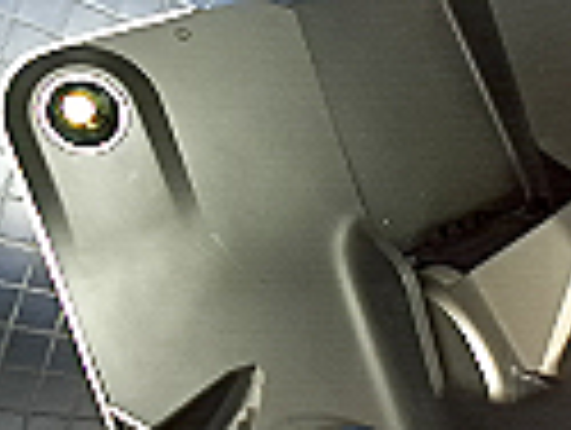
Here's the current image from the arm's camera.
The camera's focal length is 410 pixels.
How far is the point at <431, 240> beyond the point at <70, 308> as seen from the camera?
The gap is 9.1 cm.
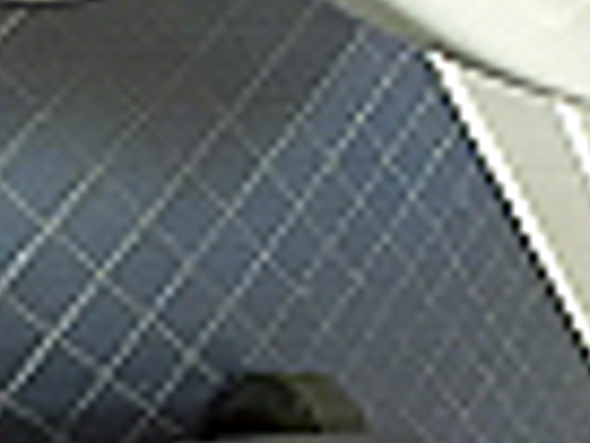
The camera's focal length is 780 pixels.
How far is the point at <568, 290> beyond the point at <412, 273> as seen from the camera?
The gap is 19.1 cm.
